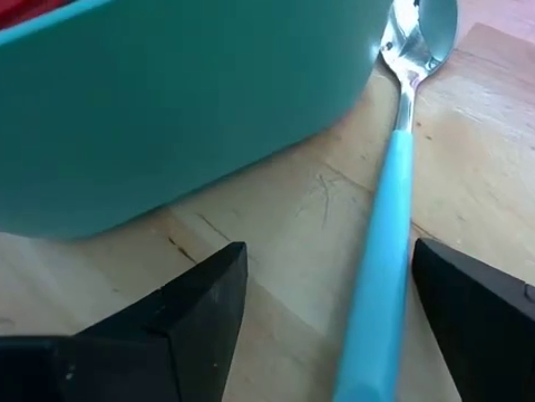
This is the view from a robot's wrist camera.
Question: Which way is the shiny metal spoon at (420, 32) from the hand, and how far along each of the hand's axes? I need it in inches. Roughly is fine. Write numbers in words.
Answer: right by one inch, up by three inches, forward by two inches

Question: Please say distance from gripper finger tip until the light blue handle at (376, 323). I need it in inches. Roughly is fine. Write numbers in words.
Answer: one inch

